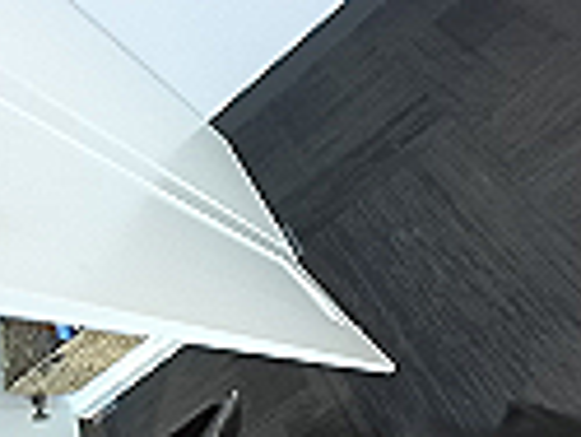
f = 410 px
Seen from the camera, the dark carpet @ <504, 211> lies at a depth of 0.908 m.
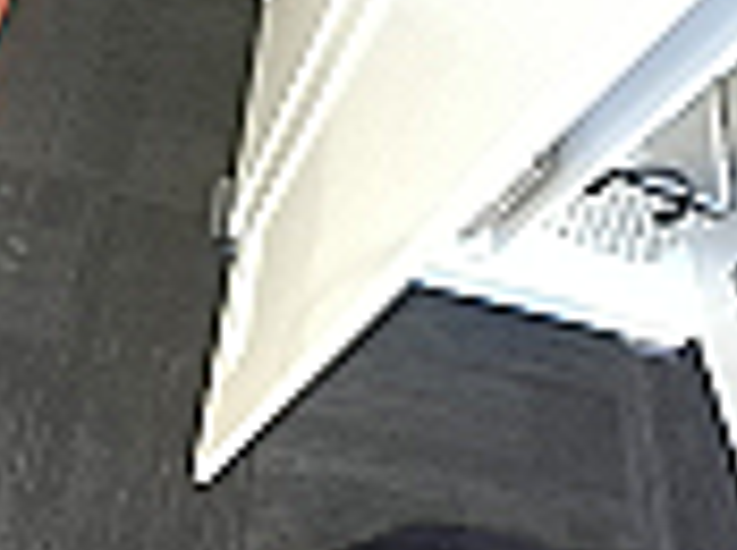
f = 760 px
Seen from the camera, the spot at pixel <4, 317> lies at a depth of 0.934 m.
